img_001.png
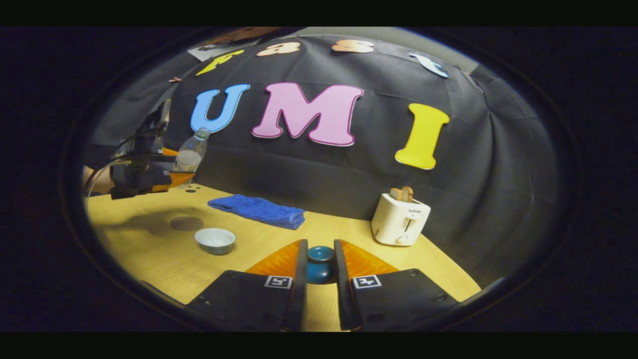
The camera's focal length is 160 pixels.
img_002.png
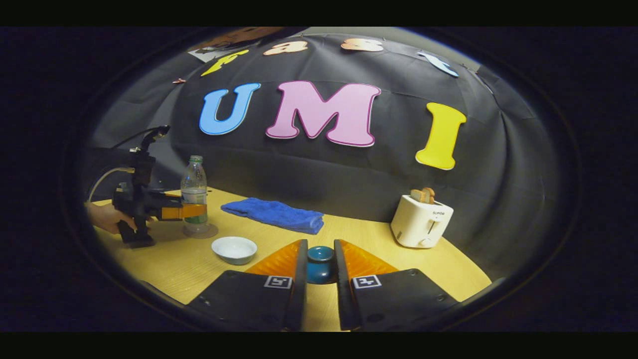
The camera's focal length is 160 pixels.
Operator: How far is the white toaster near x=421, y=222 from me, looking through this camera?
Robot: 32.4 centimetres
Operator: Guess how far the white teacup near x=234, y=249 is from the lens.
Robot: 25.8 centimetres
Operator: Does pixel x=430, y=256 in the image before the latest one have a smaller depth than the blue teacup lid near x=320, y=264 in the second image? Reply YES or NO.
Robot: NO
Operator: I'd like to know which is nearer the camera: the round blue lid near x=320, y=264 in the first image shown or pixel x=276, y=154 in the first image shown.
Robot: the round blue lid near x=320, y=264 in the first image shown
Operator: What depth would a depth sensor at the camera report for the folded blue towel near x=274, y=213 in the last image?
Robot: 52.0 centimetres
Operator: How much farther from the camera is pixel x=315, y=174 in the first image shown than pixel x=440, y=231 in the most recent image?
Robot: 26.9 centimetres
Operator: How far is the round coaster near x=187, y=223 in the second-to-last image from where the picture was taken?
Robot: 31.7 centimetres
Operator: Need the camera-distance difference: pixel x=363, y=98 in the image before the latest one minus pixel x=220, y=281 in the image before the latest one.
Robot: 43.7 centimetres
